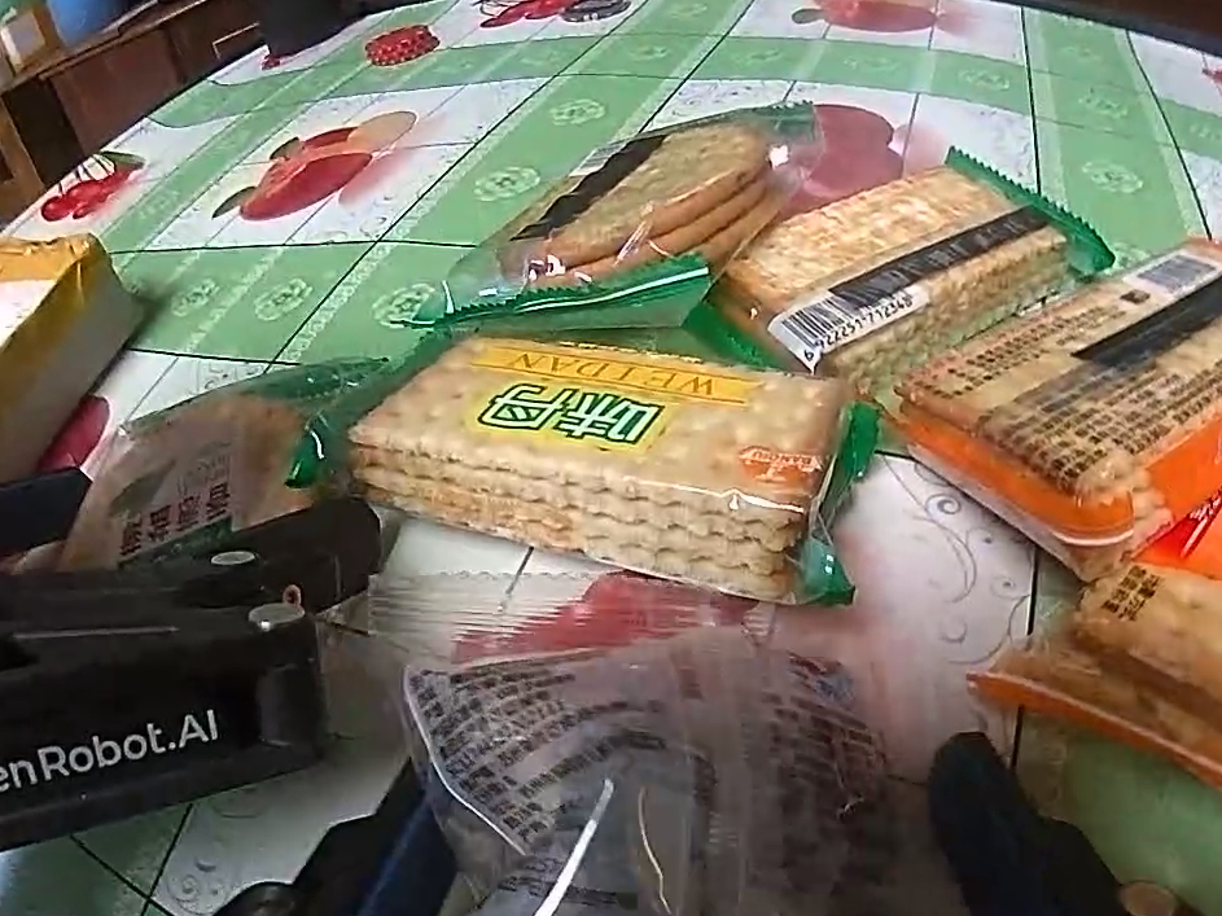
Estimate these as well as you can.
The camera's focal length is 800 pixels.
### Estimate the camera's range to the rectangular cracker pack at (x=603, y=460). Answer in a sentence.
From the viewpoint of this photo, the rectangular cracker pack at (x=603, y=460) is 0.129 meters away.

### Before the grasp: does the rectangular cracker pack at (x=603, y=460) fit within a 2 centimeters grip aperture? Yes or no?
No

